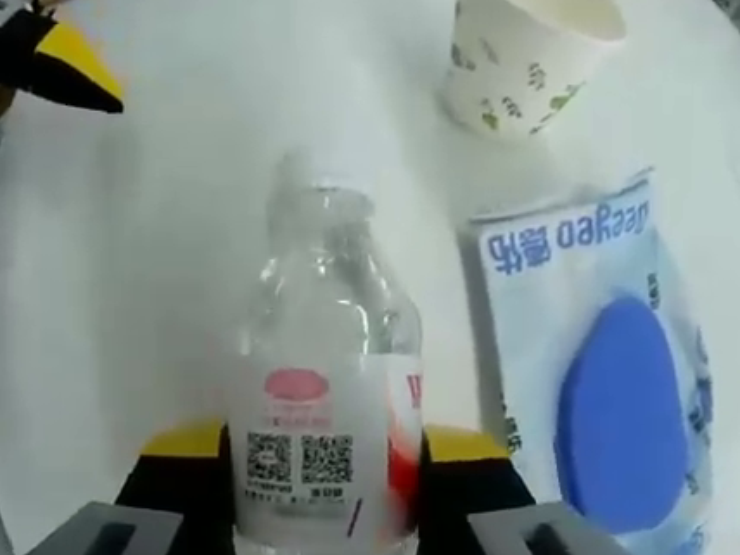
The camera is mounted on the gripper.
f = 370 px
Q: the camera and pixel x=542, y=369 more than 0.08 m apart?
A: Yes.
